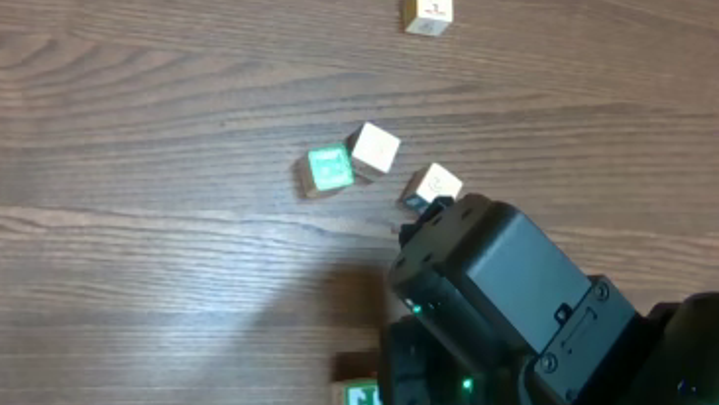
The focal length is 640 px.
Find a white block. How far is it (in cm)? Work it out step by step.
Pixel: (372, 146)
Edge pixels: (347, 140), (391, 162)
Size in pixels = √((391 - 347)² + (162 - 140)²) = 49 px
Physical size ≈ 3.7 cm
Distance = focal length × physical size / size in pixels = 640 × 3.7 / 49 = 48.3 cm
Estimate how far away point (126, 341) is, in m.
0.434
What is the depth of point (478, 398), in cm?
30.5
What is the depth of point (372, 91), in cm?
51.5
